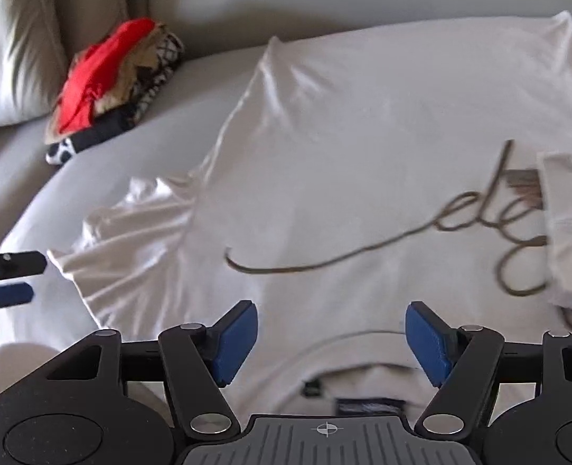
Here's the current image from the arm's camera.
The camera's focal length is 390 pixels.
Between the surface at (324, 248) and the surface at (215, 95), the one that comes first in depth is the surface at (324, 248).
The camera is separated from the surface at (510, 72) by 0.346 meters.
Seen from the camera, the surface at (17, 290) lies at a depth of 0.235 meters.
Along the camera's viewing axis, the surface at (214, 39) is 0.688 meters out.
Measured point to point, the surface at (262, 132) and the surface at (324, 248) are 0.191 meters apart.
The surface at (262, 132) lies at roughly 0.416 meters from the camera.
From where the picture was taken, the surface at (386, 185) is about 0.303 meters away.
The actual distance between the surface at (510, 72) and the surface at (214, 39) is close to 0.549 meters.
